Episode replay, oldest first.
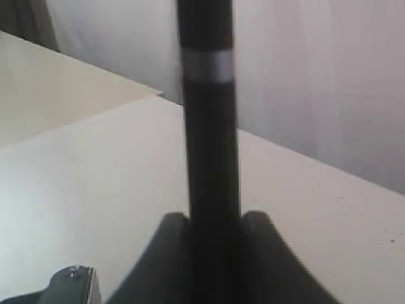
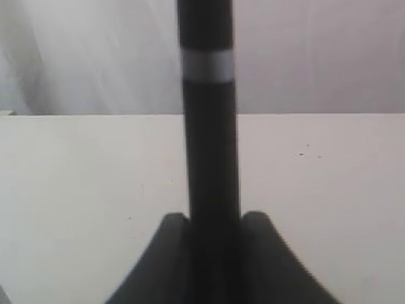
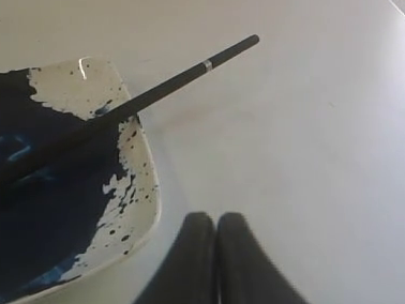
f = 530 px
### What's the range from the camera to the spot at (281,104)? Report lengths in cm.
Maybe 43.2 centimeters.

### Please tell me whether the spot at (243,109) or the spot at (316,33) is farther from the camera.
The spot at (316,33) is deeper.

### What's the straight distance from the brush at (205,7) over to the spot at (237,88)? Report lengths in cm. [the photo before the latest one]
Best guess: 72.4 centimeters.

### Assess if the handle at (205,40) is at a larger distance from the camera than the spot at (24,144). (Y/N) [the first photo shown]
N

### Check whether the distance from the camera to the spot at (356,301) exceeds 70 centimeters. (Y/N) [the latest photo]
N

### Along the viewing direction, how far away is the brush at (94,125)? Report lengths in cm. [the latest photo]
The depth is 38.3 centimeters.

